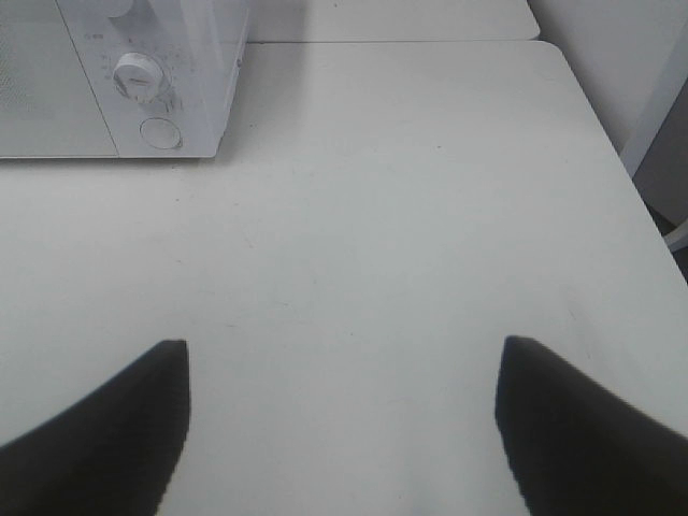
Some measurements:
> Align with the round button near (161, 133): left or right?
Left, as far as I can tell.
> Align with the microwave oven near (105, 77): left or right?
Left, as far as I can tell.
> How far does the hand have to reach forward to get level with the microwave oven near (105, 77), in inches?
14.8 inches from the fingertips.
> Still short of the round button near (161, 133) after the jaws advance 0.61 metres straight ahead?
nope
